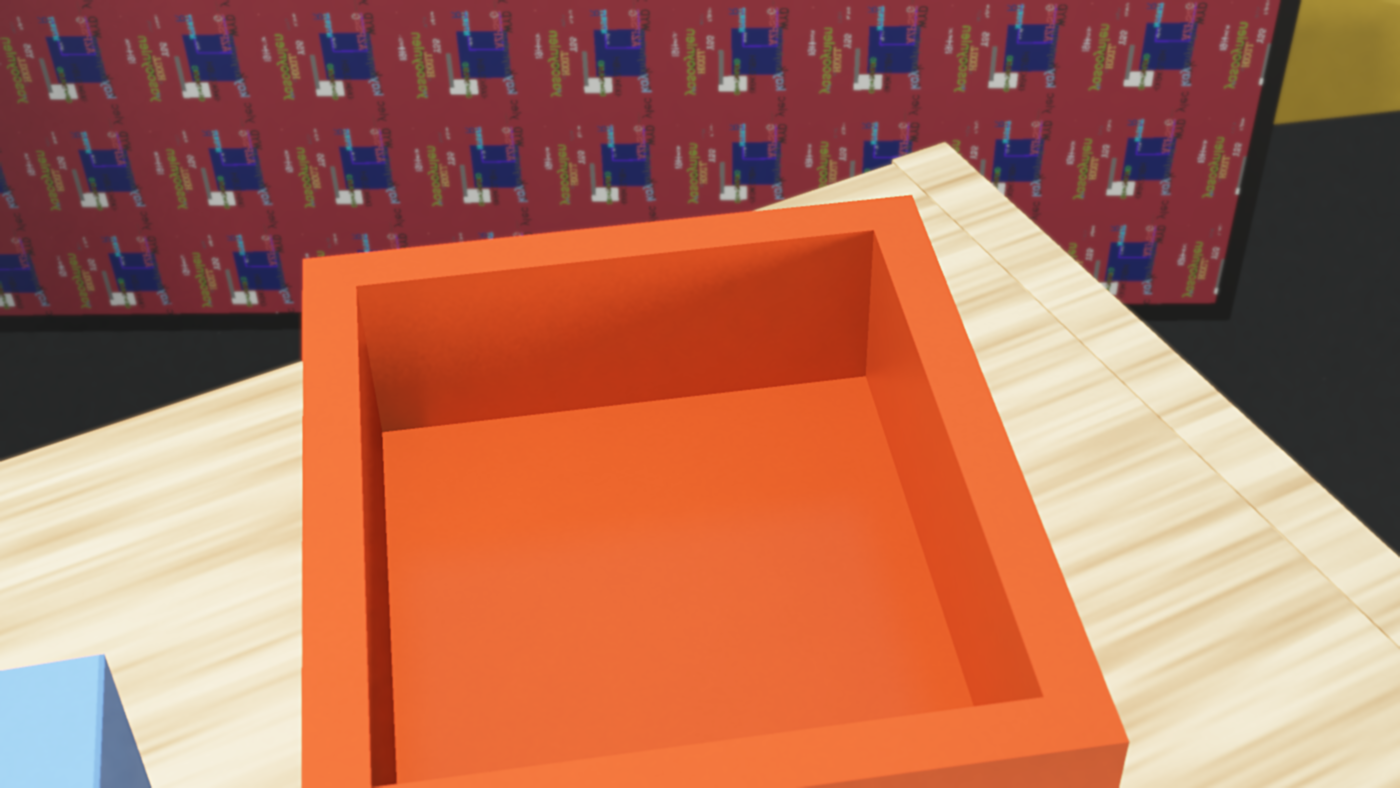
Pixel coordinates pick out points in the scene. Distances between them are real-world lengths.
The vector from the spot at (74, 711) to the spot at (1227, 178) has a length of 0.716 metres.
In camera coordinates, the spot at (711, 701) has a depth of 0.228 metres.
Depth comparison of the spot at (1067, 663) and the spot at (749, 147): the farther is the spot at (749, 147).
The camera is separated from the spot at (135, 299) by 0.876 metres.
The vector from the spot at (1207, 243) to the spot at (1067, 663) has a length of 0.687 metres.
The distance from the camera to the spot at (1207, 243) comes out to 0.851 metres.
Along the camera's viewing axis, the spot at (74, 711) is 0.186 metres out.
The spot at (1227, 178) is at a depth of 0.827 metres.
